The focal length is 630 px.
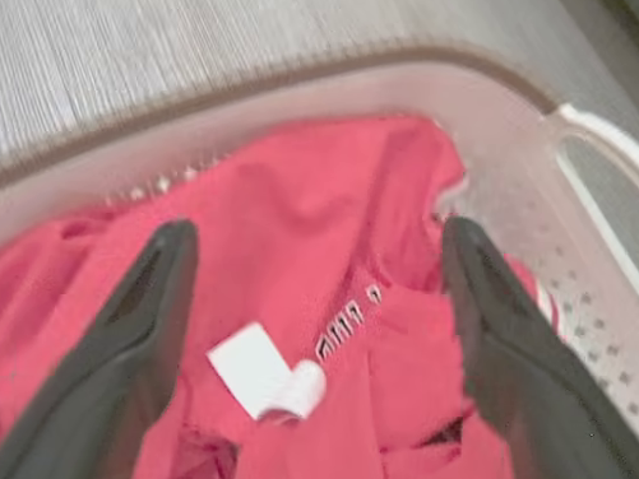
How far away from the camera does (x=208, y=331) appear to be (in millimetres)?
264

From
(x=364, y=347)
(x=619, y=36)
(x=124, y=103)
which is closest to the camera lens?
(x=364, y=347)

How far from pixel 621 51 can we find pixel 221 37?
0.320 m

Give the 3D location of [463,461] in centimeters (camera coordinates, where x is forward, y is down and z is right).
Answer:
(21.1, 7.2, 4.7)

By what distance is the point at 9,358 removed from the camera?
247mm

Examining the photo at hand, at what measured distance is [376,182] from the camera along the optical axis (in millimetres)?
289

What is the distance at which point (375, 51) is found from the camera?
0.886 feet

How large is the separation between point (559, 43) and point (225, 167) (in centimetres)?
34.2

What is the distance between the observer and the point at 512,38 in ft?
1.561

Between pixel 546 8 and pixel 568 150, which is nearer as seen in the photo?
pixel 568 150

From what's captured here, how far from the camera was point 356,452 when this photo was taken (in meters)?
0.213

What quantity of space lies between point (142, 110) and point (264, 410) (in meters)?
0.130

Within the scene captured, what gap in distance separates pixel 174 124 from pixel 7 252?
0.081 m

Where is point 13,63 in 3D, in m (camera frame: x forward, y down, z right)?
(0.414, -0.120, -0.208)

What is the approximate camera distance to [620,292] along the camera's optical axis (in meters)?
0.276

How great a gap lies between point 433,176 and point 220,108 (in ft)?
0.356

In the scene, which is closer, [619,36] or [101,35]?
[101,35]

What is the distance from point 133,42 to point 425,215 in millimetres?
259

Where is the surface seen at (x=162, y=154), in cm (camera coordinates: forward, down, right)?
(26.3, -3.6, -6.7)

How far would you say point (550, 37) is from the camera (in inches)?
18.91

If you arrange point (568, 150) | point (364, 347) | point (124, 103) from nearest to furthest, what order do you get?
1. point (364, 347)
2. point (568, 150)
3. point (124, 103)

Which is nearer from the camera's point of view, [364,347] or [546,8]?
[364,347]

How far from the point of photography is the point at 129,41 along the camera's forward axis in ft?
1.414
